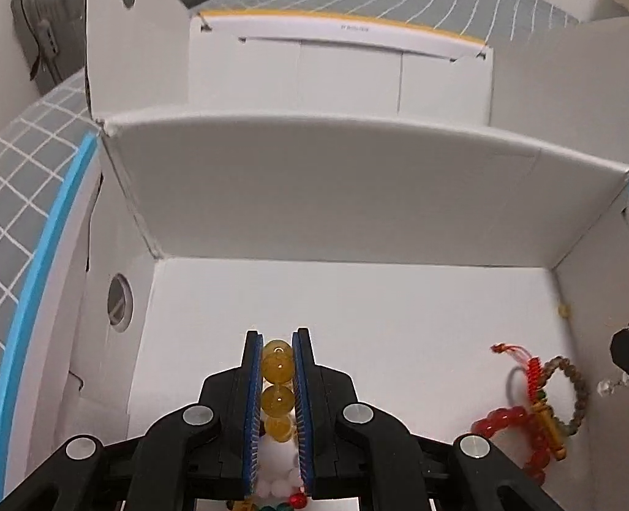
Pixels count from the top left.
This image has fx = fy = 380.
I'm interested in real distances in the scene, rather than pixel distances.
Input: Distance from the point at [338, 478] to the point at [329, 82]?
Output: Around 37.5 cm, point to point.
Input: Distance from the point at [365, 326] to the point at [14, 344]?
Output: Around 19.9 cm, point to point.
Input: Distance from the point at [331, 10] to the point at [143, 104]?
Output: Around 54.3 cm, point to point.
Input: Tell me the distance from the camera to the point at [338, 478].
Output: Close to 6.7 cm.
